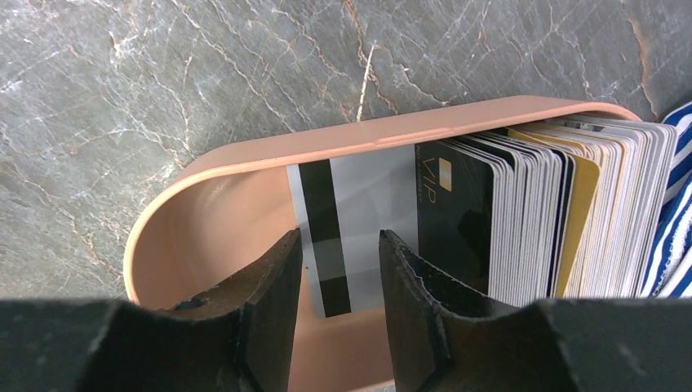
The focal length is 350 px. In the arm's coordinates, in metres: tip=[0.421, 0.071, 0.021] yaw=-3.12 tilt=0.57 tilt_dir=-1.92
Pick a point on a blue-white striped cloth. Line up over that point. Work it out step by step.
Blue-white striped cloth: at (669, 267)
Where the gripper would land: (337, 230)
Offset right in the picture: about 0.159 m
Offset up in the picture: about -0.024 m
Picture right, in the arm's axes = (cos(yaw), sin(yaw)) = (cos(-3.12), sin(-3.12)) = (-1.000, -0.022)
Picture up, in the arm's axes = (-sin(yaw), cos(yaw)) = (0.022, -1.000)
Move = offset right * picture right + offset up * picture up = 0.159 * (-1.000, -0.022) + (-0.024) * (0.022, -1.000) = (-0.160, 0.021) m
Target = tip + move = (0.421, 0.071) + (-0.160, 0.021) = (0.261, 0.092) m
Distance to move = sqrt((-0.160)^2 + 0.021^2) = 0.161 m
Lined up before moving (within 0.02 m)? 0.161 >= 0.02, so no
